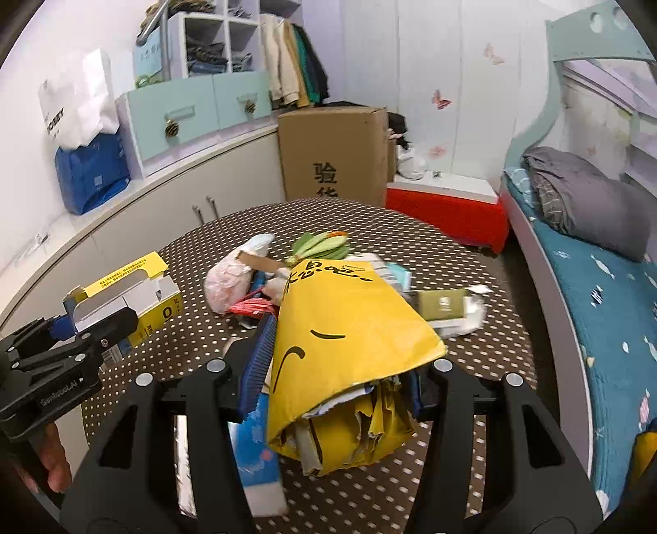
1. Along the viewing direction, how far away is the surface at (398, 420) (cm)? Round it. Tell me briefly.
It's 8cm away.
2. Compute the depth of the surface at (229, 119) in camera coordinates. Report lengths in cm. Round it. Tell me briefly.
Close to 88cm.
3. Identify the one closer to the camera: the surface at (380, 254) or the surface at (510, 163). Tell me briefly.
The surface at (380, 254) is nearer the lens.
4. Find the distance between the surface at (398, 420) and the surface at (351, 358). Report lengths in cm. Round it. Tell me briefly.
Roughly 4cm.
